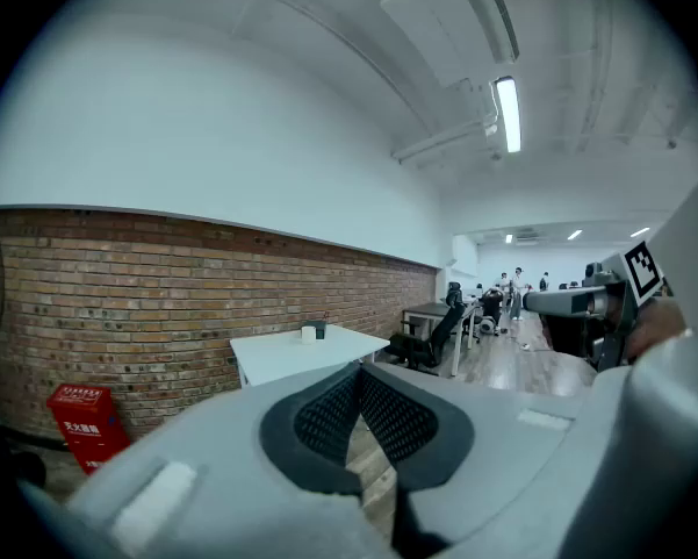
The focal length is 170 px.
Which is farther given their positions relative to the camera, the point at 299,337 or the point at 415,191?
the point at 415,191

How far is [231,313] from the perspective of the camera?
947 mm

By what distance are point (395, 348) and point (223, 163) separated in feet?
6.632

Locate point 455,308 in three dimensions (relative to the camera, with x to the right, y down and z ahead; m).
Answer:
(1.017, 0.278, 1.500)

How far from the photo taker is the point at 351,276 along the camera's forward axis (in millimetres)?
1650

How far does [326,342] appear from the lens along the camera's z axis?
1.034 meters

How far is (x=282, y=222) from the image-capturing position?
3.409 feet

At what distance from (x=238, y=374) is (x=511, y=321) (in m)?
6.388

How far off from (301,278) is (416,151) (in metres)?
2.164

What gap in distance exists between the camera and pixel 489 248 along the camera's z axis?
504.4 cm

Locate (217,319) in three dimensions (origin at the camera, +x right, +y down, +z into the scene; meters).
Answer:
(-0.772, 0.231, 0.887)

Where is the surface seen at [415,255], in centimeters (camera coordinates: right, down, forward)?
(90.6, -33.7, 229.5)

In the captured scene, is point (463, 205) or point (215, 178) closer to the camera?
point (215, 178)

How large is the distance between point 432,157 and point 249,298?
124.18 inches

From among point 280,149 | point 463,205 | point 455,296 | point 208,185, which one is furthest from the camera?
point 463,205

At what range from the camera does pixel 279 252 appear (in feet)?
3.836

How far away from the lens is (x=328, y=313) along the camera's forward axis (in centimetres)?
145.3

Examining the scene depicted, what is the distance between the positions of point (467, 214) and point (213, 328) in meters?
3.897

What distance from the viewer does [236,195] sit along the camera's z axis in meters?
0.832

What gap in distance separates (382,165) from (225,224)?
1.771 m

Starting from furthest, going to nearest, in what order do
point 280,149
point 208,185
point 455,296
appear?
point 455,296 → point 280,149 → point 208,185

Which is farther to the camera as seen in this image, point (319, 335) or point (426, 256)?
point (426, 256)

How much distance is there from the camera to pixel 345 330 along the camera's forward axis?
1.291 meters
